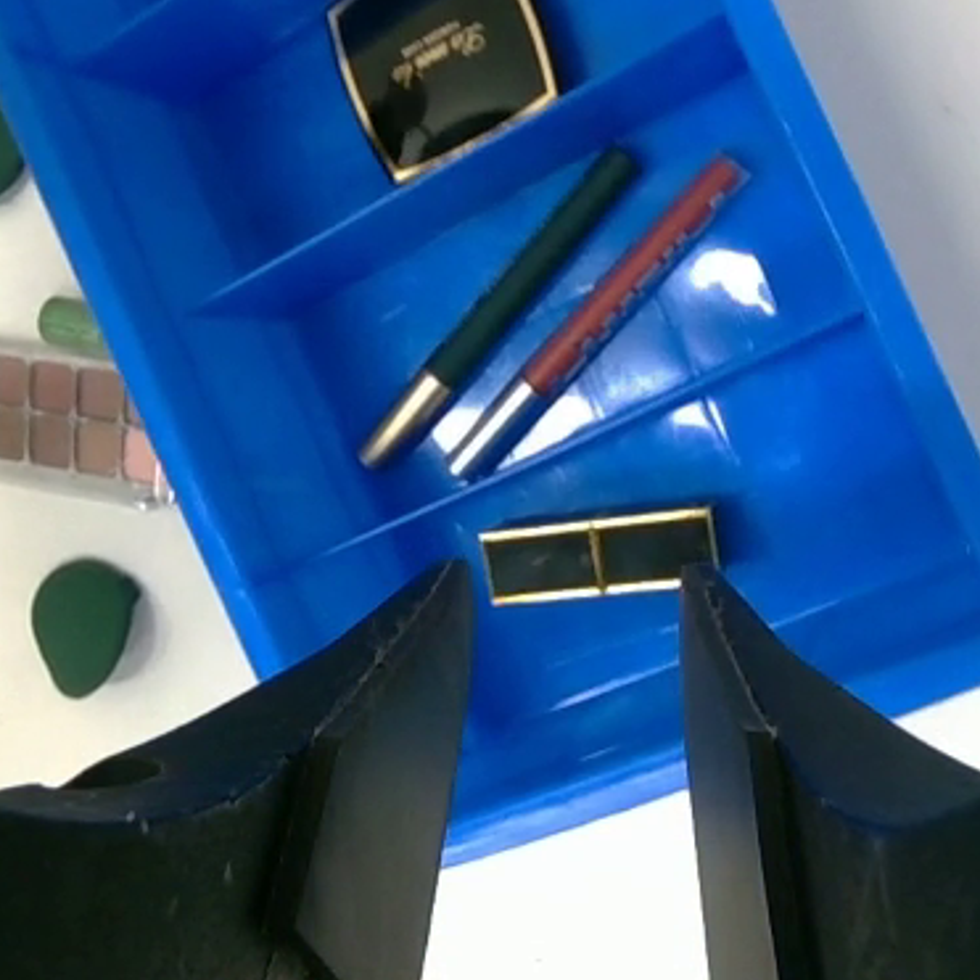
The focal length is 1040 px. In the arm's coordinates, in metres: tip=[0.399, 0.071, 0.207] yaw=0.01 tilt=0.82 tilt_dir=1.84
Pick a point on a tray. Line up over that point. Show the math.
Tray: at (867, 447)
Where the gripper would land: (756, 467)
Error right in the picture ≈ 0.033 m
Error up in the picture ≈ 0.007 m
Picture right, in the arm's axes = (cos(yaw), sin(yaw)) = (cos(0.01), sin(0.01)) = (1.000, 0.010)
Picture up, in the arm's axes = (-sin(yaw), cos(yaw)) = (-0.010, 1.000)
Move = error right × picture right + error up × picture up = 0.033 × (1.000, 0.010) + 0.007 × (-0.010, 1.000) = (0.033, 0.007) m
New position = tip + move = (0.399, 0.071) + (0.033, 0.007) = (0.432, 0.078) m
Length of the move = √(0.033² + 0.007²) = 0.034 m
Already lined up (within 0.02 m)? 0.034 ≥ 0.02, so no
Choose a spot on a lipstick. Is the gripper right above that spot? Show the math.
Lipstick: at (595, 553)
Where the gripper would land: (756, 467)
Error right in the picture ≈ -0.046 m
Error up in the picture ≈ -0.026 m
Picture right, in the arm's axes = (cos(yaw), sin(yaw)) = (cos(0.01), sin(0.01)) = (1.000, 0.010)
Picture up, in the arm's axes = (-sin(yaw), cos(yaw)) = (-0.010, 1.000)
Move = error right × picture right + error up × picture up = -0.046 × (1.000, 0.010) + (-0.026) × (-0.010, 1.000) = (-0.046, -0.026) m
New position = tip + move = (0.399, 0.071) + (-0.046, -0.026) = (0.353, 0.045) m
Length of the move = √((-0.046)² + (-0.026)²) = 0.053 m
Lined up (within 0.02 m)? 0.053 ≥ 0.02, so no
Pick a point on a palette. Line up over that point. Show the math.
Palette: at (17, 410)
Where the gripper would land: (756, 467)
Error right in the picture ≈ -0.281 m
Error up in the picture ≈ 0.015 m
Picture right, in the arm's axes = (cos(yaw), sin(yaw)) = (cos(0.01), sin(0.01)) = (1.000, 0.010)
Picture up, in the arm's axes = (-sin(yaw), cos(yaw)) = (-0.010, 1.000)
Move = error right × picture right + error up × picture up = -0.281 × (1.000, 0.010) + 0.015 × (-0.010, 1.000) = (-0.281, 0.012) m
New position = tip + move = (0.399, 0.071) + (-0.281, 0.012) = (0.118, 0.083) m
Length of the move = √((-0.281)² + 0.012²) = 0.281 m
Already lined up (within 0.02 m)? 0.281 ≥ 0.02, so no
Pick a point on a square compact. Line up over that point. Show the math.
Square compact: at (442, 54)
Where the gripper would land: (756, 467)
Error right in the picture ≈ -0.093 m
Error up in the picture ≈ 0.126 m
Picture right, in the arm's axes = (cos(yaw), sin(yaw)) = (cos(0.01), sin(0.01)) = (1.000, 0.010)
Picture up, in the arm's axes = (-sin(yaw), cos(yaw)) = (-0.010, 1.000)
Move = error right × picture right + error up × picture up = -0.093 × (1.000, 0.010) + 0.126 × (-0.010, 1.000) = (-0.094, 0.125) m
New position = tip + move = (0.399, 0.071) + (-0.094, 0.125) = (0.305, 0.196) m
Length of the move = √((-0.094)² + 0.125²) = 0.156 m
Already lined up (within 0.02 m)? 0.156 ≥ 0.02, so no
